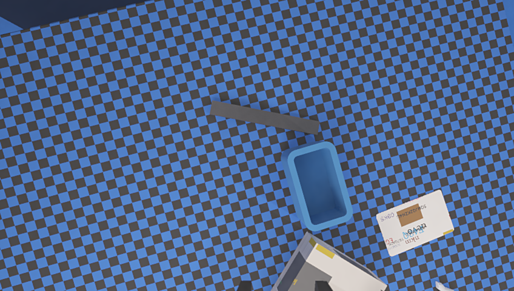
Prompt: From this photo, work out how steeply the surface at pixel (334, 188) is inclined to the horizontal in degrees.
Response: 90

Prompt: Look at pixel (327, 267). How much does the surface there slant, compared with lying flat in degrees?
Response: 0

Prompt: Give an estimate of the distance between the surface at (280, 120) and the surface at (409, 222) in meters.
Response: 0.197

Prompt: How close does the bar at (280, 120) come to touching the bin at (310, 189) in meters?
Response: 0.007

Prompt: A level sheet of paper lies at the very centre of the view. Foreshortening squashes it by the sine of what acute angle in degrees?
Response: 85

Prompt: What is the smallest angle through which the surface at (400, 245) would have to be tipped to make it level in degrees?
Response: 0

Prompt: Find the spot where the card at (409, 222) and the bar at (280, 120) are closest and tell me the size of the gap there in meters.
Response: 0.119

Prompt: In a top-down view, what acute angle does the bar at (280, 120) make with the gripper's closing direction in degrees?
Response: 10

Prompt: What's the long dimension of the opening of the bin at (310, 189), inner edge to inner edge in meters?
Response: 0.074

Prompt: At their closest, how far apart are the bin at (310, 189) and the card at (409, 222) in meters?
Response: 0.047

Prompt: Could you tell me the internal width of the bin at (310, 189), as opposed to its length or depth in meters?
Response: 0.039

